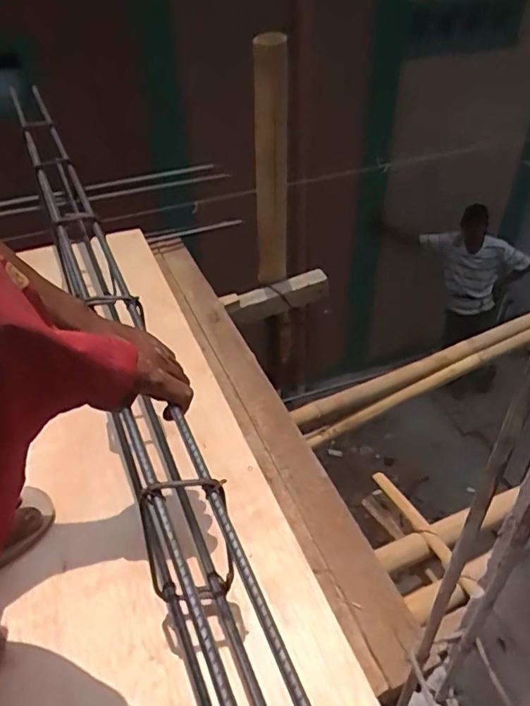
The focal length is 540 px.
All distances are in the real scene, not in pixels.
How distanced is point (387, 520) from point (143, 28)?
1313 mm

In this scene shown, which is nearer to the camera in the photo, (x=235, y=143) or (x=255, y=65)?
(x=255, y=65)

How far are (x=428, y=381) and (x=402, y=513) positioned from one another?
20.24 inches

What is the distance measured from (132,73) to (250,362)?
3.007ft

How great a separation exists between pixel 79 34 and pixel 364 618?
1.55 m

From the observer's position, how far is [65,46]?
1.48 metres

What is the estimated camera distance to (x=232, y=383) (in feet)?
2.85

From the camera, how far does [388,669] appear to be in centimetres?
53.5

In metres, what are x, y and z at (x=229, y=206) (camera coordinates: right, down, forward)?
(-0.076, -0.314, 1.162)

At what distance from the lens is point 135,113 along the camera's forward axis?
1.37 meters

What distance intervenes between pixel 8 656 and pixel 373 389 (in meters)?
1.18

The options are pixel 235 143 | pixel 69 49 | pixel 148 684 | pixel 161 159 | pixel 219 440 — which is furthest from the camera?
pixel 69 49

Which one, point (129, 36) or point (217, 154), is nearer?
point (217, 154)

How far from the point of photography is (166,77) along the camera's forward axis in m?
1.25

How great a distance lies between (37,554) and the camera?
57.1 centimetres

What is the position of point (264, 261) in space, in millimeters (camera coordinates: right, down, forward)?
(-1, -196, 1153)

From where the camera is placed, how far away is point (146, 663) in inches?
19.26

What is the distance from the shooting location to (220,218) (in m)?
1.20

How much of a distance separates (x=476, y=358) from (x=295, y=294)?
0.74 meters

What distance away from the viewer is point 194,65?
1193mm

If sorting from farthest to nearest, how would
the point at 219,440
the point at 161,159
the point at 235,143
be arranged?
the point at 161,159 > the point at 235,143 > the point at 219,440

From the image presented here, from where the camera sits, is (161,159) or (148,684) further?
(161,159)

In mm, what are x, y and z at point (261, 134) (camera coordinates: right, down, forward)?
(-6, -401, 996)
